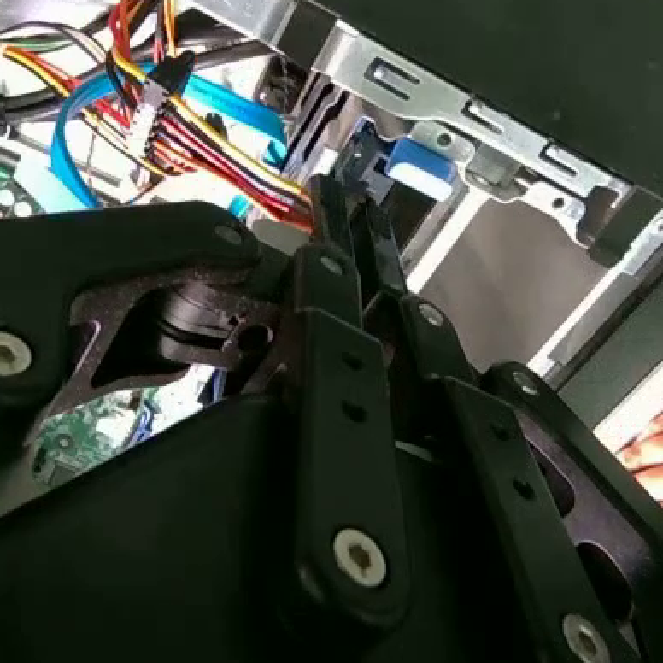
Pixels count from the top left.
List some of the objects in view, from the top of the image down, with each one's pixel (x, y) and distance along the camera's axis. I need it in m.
1. black cable: [193, 28]; 0.239 m
2. black cable: [248, 50]; 0.242 m
3. blue flat cable: [253, 115]; 0.217 m
4. blue plastic latch: [410, 164]; 0.168 m
5. green circuit board: [72, 443]; 0.414 m

